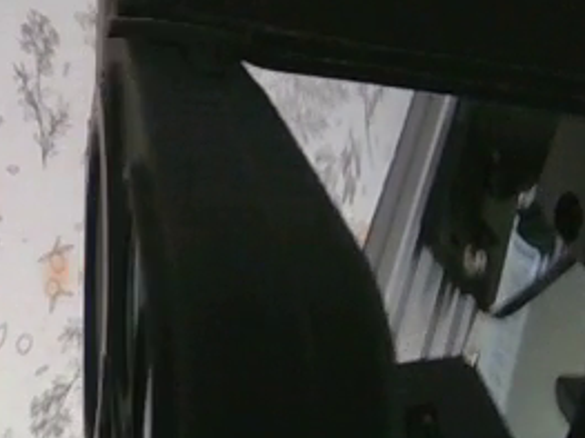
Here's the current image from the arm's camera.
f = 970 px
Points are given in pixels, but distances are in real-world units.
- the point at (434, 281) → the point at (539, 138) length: 104 millimetres.
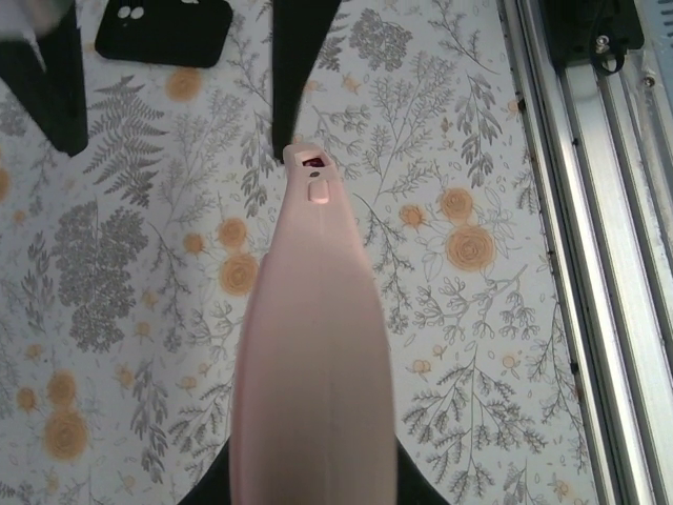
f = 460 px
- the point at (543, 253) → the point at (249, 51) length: 340 millimetres.
